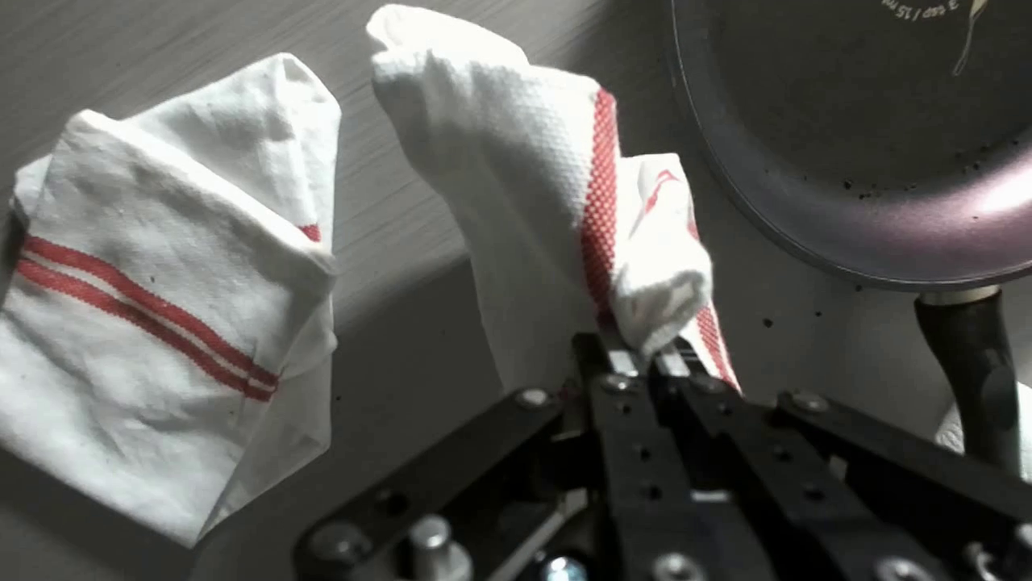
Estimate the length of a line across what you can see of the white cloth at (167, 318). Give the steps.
Real size ≈ 24.3 cm
Edges: (164, 534), (171, 99)
Apparent size = √((171 − 164)² + (534 − 99)²) = 435 px
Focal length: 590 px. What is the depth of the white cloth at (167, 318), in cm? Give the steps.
Depth = focal length × real size / apparent size = 590 × 24.3 / 435 = 33.0 cm
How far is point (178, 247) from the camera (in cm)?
29.4
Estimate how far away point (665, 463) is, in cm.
9.6
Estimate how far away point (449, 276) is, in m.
0.328
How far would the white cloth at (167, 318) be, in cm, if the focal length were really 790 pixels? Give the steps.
Depth = focal length × real size / apparent size = 790 × 24.3 / 435 = 44.1 cm
